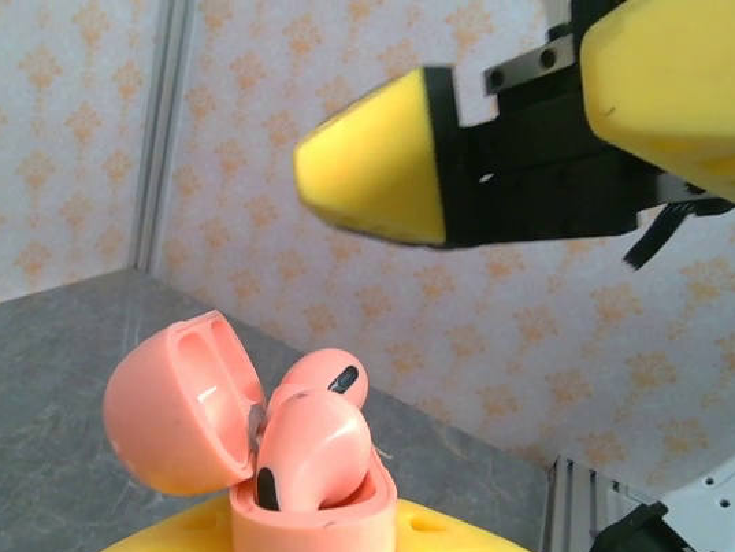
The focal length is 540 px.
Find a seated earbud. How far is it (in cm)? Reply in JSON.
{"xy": [312, 459], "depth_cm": 6.6}
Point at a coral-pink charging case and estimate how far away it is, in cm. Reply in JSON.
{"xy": [185, 396], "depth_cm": 5.9}
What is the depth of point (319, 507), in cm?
6.8
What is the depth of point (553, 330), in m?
0.684
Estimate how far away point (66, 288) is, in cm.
77.7
